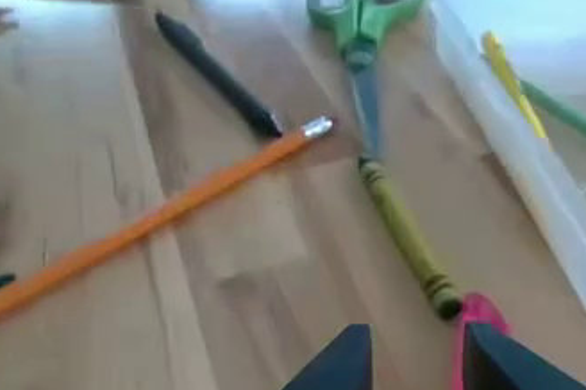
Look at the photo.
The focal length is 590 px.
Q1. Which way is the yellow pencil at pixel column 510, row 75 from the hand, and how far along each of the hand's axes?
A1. 5.9 cm to the right, 3.5 cm up, 18.6 cm forward.

